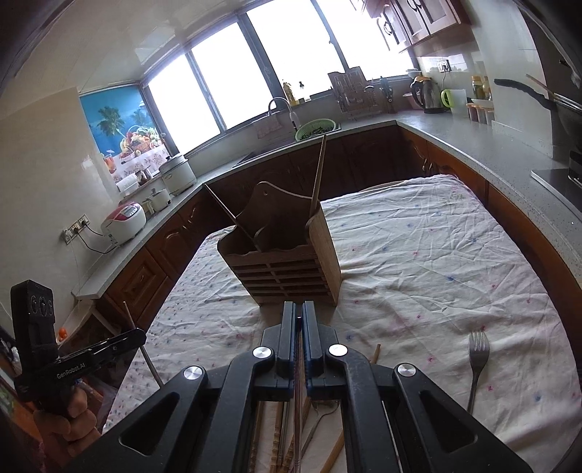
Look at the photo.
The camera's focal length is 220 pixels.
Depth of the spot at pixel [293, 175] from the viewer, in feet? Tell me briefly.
Depth: 4.6 feet.
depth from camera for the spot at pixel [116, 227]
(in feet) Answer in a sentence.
The depth is 3.4 feet.
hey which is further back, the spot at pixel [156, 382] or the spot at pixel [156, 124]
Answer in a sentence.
The spot at pixel [156, 124] is further.
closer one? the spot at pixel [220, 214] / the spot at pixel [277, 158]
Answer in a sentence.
It looks like the spot at pixel [277, 158] is nearer.
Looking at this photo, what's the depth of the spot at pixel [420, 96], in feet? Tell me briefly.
3.2 feet from the camera.
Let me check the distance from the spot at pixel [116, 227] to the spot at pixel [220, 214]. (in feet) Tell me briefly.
About 2.8 feet apart.
